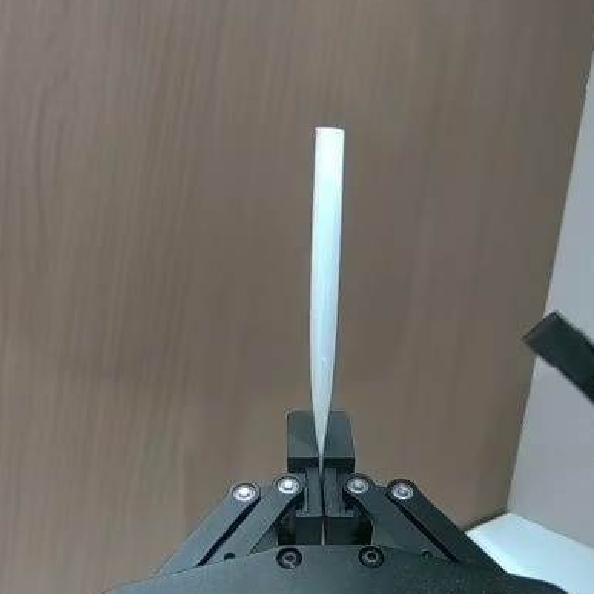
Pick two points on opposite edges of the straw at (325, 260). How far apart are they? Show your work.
Real size ≈ 8.6 cm
Edge pixels: (318, 453), (330, 128)
Apparent size = √((330 - 318)² + (453 - 128)²) = 325 px
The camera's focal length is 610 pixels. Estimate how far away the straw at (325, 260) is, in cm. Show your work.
Depth = focal length · real size / apparent size = 610 · 8.6 / 325 = 16.1 cm
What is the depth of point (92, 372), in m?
0.357
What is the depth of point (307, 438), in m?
0.167
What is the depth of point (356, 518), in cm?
15.0
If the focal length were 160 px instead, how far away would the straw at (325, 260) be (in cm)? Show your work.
Depth = focal length · real size / apparent size = 160 · 8.6 / 325 = 4.2 cm
